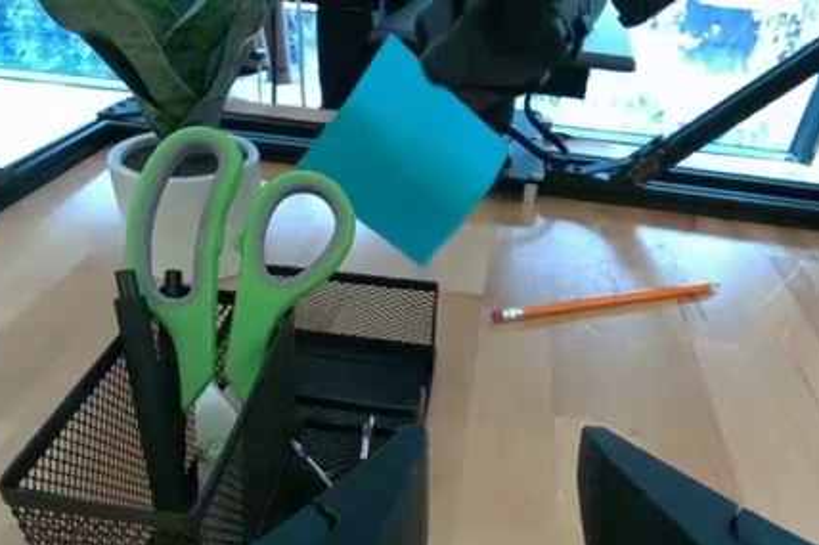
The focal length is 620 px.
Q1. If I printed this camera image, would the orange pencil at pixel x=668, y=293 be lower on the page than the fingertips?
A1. no

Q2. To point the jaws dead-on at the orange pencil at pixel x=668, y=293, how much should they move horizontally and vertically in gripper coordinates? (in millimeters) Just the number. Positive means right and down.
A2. 161, 63

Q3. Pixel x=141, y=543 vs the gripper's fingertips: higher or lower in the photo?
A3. lower

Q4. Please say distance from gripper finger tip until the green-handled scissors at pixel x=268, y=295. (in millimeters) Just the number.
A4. 144

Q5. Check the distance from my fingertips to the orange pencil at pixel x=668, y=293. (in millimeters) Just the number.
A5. 395

